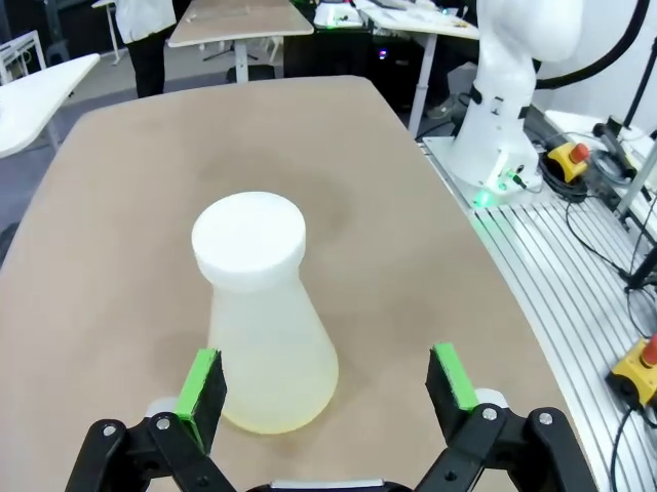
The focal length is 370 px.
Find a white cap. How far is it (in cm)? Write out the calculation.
Location: (249, 235)
Edges: (196, 258), (304, 222)
Size in the image = sqrt((304 - 196)**2 + (258 - 222)**2) = 114 px
Physical size ~ 5.0 cm
Distance = focal length * physical size / size in the image = 370 * 5.0 / 114 = 16.2 cm
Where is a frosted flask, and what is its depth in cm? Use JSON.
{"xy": [279, 359], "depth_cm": 19.8}
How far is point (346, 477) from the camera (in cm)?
23.8
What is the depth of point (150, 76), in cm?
170.2
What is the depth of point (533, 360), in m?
0.305
